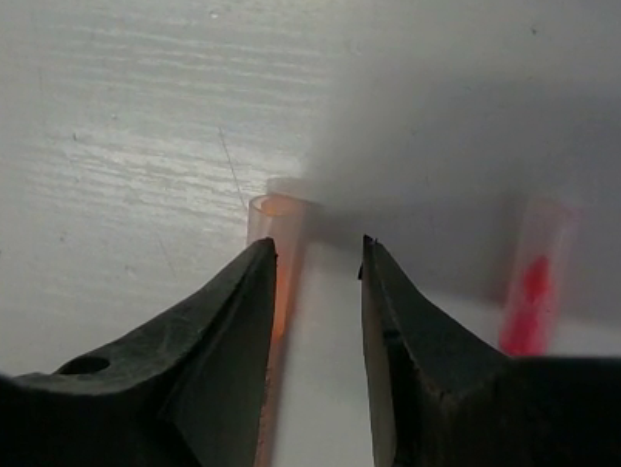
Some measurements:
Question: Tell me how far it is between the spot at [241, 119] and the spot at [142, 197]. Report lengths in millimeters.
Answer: 37mm.

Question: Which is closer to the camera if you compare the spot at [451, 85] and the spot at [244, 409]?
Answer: The spot at [244, 409].

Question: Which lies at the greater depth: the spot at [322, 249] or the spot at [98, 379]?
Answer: The spot at [322, 249].

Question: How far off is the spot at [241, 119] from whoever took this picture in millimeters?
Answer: 151mm.

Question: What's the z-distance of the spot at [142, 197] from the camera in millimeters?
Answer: 167mm.

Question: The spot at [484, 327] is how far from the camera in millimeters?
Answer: 160mm.

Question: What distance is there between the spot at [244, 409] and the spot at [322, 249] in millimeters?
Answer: 60mm.

